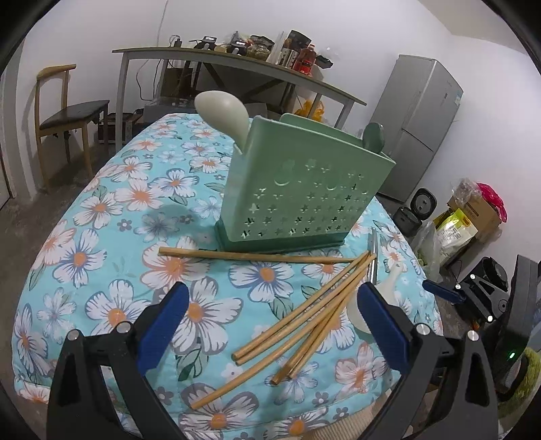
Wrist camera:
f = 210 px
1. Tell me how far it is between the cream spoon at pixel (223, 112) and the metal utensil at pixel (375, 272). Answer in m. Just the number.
0.273
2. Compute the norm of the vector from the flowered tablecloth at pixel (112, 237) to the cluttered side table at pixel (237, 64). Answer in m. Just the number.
0.863
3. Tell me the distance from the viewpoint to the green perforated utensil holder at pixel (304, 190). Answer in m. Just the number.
0.191
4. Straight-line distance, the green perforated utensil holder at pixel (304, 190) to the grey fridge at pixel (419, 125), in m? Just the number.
2.123
